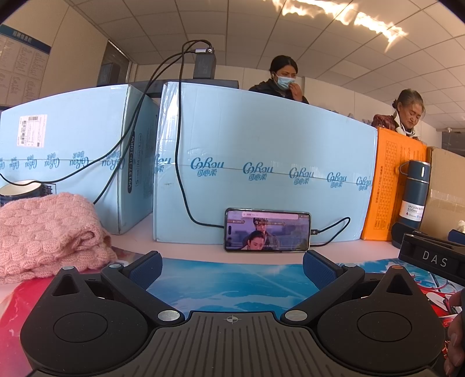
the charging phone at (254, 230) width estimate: 7.2 cm
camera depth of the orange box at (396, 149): 42.3 cm
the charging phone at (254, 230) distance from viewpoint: 36.9 cm
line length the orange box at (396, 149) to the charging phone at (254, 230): 42.0 cm
